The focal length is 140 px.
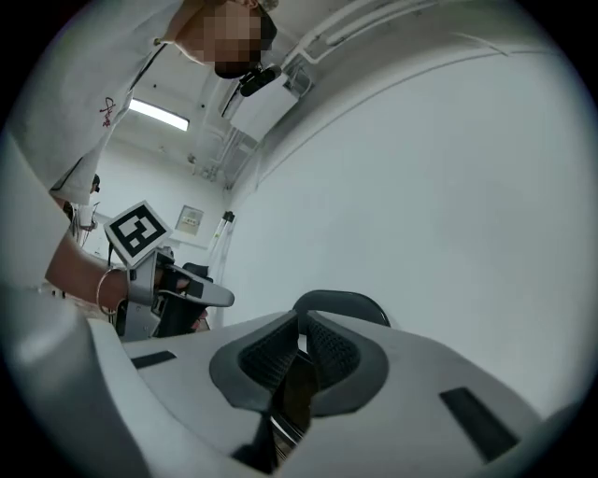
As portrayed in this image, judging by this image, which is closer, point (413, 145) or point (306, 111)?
point (413, 145)

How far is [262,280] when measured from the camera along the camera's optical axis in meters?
1.008

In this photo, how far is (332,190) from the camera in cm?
71.8

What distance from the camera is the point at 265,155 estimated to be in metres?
1.942

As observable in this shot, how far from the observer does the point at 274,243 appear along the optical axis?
101.3 centimetres

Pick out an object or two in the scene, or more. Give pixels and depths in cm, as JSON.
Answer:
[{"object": "backrest", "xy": [341, 303], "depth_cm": 45.6}]

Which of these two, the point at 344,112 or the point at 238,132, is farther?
the point at 238,132

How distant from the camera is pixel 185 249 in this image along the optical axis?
2.413m

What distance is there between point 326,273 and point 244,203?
1820 mm

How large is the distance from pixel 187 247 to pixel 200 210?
87.6 centimetres

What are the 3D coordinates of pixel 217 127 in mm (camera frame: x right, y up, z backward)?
(-1469, 1949, -1865)

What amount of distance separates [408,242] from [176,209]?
367.0cm

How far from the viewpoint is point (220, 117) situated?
1.705 metres

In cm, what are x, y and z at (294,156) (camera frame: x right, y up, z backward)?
(-6.2, 76.5, -119.7)

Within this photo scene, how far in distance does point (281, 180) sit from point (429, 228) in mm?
1172

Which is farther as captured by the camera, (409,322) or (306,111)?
(306,111)

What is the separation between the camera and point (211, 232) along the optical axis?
2.815m

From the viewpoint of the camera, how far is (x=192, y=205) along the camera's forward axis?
262.7 cm
